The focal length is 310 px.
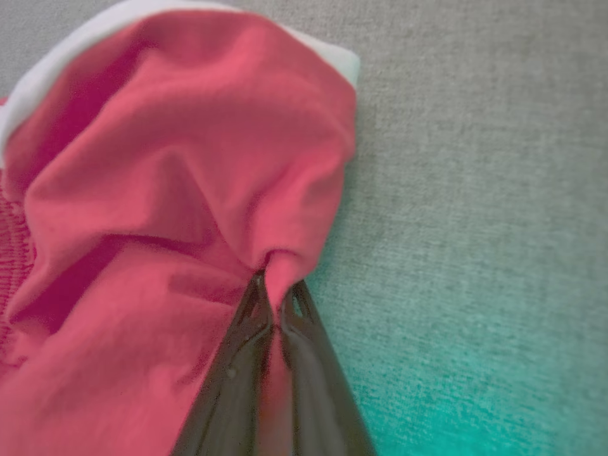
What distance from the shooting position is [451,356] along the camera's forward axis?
89 mm

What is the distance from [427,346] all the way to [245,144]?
0.252ft

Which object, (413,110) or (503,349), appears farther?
(413,110)

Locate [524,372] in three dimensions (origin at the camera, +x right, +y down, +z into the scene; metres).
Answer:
(0.058, 0.038, 0.084)

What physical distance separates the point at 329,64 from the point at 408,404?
0.337 ft

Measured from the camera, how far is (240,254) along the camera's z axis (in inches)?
3.64

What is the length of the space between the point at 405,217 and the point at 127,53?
3.54 inches

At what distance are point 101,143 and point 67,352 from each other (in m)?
0.06

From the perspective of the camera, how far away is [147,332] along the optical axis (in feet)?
0.26

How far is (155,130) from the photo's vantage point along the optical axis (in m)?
0.08

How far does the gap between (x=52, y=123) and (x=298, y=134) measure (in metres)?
0.07

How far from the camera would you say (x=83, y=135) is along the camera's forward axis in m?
0.08

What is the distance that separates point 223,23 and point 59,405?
4.33 inches

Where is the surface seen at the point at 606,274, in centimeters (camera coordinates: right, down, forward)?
(8.0, 1.2, 8.6)

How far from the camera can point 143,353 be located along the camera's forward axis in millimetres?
78

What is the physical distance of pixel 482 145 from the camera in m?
0.10

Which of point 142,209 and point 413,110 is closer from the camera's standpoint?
point 142,209

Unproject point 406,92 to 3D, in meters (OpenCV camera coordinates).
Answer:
(0.036, -0.047, 0.116)

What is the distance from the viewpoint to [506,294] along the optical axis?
0.295 ft

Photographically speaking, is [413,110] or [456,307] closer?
[456,307]

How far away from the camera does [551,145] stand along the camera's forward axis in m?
0.10
